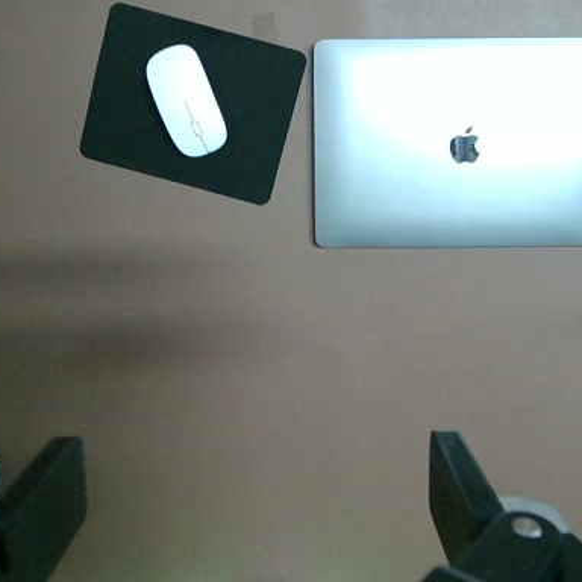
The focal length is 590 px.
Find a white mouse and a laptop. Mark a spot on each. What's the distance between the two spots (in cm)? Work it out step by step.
White mouse: at (187, 103), depth ≈ 58.0 cm
Laptop: at (455, 141), depth ≈ 59.6 cm
Offset across the image ≈ 27.2 cm
Depth offset = 59.6 − 58.0 = 1.6 cm
Distance = √(offset across the image² + depth offset²) = √(27.2² + 1.6²) = 27.2 cm
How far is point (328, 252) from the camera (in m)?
0.620
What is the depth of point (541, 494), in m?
0.651
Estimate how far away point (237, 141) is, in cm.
60.6
